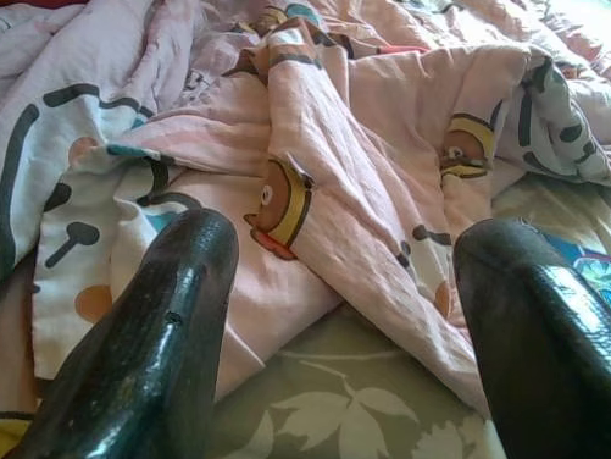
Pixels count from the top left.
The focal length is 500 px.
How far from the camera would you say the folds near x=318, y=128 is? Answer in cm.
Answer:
Estimated at 35.8 centimeters.
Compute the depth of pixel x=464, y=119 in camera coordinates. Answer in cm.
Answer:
Close to 42.0 centimeters.
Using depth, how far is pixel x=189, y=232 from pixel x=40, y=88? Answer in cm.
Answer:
Around 30.7 centimeters.
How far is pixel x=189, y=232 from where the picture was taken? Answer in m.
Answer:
Pixel x=189, y=232 sits about 0.088 meters away.
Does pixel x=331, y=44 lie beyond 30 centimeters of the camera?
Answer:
yes
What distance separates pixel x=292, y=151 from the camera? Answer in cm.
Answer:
Looks like 33.7 centimeters.
